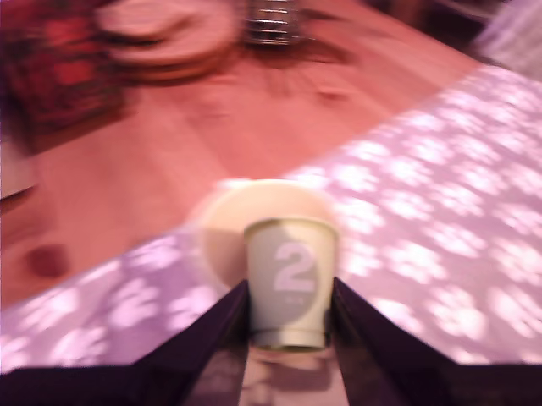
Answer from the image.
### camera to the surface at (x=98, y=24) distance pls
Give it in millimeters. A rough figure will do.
356 mm

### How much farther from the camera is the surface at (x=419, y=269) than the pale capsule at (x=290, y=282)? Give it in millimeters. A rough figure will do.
160 mm

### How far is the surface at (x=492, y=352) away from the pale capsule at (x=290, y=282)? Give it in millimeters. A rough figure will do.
187 mm

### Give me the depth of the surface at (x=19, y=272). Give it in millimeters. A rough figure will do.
276 mm

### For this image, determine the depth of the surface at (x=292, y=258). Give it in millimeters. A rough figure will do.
112 mm

